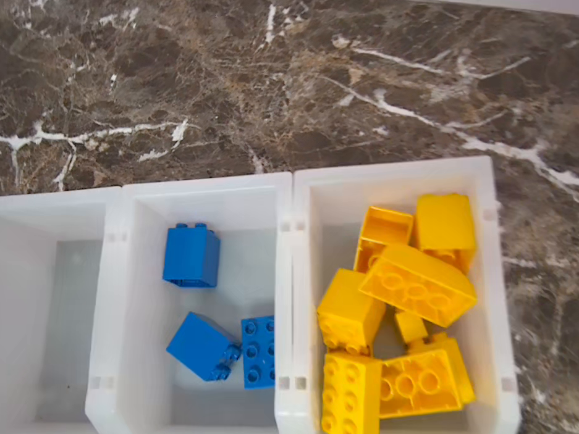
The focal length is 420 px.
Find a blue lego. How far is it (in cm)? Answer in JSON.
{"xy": [194, 246], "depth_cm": 31.6}
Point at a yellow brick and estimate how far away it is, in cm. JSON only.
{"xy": [350, 423], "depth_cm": 25.3}
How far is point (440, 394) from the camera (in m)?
0.246
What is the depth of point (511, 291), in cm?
30.5
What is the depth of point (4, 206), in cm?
30.3
